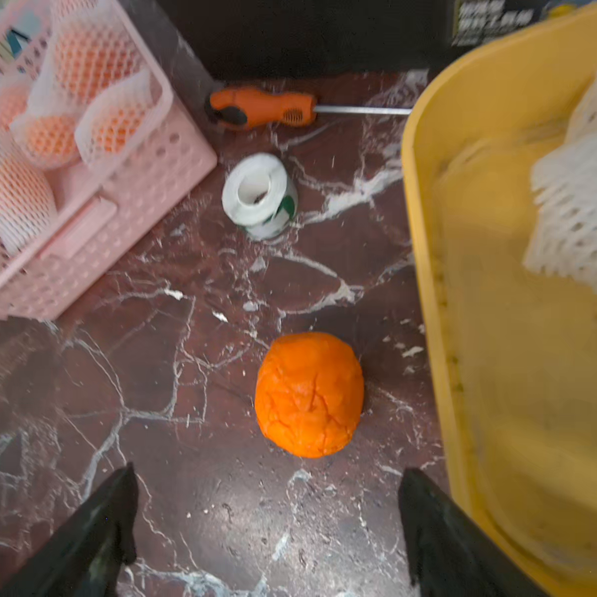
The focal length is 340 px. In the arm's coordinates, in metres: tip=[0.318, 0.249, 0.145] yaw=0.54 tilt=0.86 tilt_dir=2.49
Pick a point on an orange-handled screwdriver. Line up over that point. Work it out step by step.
Orange-handled screwdriver: pixel (263, 108)
Spot straight below the gripper: (334, 453)
Error right in the image ≈ -0.048 m
Error up in the image ≈ 0.239 m
Image right, in the arm's axes = (cos(yaw), sin(yaw)) = (cos(0.54), sin(0.54)) = (0.858, 0.514)
Image up, in the arm's axes = (-sin(yaw), cos(yaw)) = (-0.514, 0.858)
Move = error right × image right + error up × image up = -0.048 × (0.858, 0.514) + 0.239 × (-0.514, 0.858) = (-0.164, 0.180) m
New position = tip + move = (0.318, 0.249) + (-0.164, 0.180) = (0.154, 0.429) m
Length of the move = √((-0.164)² + 0.180²) = 0.244 m
Already lined up (within 0.02 m)? 0.244 ≥ 0.02, so no
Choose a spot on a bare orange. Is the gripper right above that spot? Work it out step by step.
Bare orange: pixel (310, 393)
Spot straight below the gripper: (334, 453)
Error right in the image ≈ -0.007 m
Error up in the image ≈ 0.027 m
Image right, in the arm's axes = (cos(yaw), sin(yaw)) = (cos(0.54), sin(0.54)) = (0.858, 0.514)
Image up, in the arm's axes = (-sin(yaw), cos(yaw)) = (-0.514, 0.858)
Move = error right × image right + error up × image up = -0.007 × (0.858, 0.514) + 0.027 × (-0.514, 0.858) = (-0.020, 0.020) m
New position = tip + move = (0.318, 0.249) + (-0.020, 0.020) = (0.298, 0.269) m
Length of the move = √((-0.020)² + 0.020²) = 0.028 m
Lined up (within 0.02 m)? 0.028 ≥ 0.02, so no
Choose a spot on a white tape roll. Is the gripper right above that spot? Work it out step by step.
White tape roll: pixel (258, 194)
Spot straight below the gripper: (334, 453)
Error right in the image ≈ -0.052 m
Error up in the image ≈ 0.165 m
Image right, in the arm's axes = (cos(yaw), sin(yaw)) = (cos(0.54), sin(0.54)) = (0.858, 0.514)
Image up, in the arm's axes = (-sin(yaw), cos(yaw)) = (-0.514, 0.858)
Move = error right × image right + error up × image up = -0.052 × (0.858, 0.514) + 0.165 × (-0.514, 0.858) = (-0.129, 0.115) m
New position = tip + move = (0.318, 0.249) + (-0.129, 0.115) = (0.189, 0.364) m
Length of the move = √((-0.129)² + 0.115²) = 0.173 m
Lined up (within 0.02 m)? 0.173 ≥ 0.02, so no
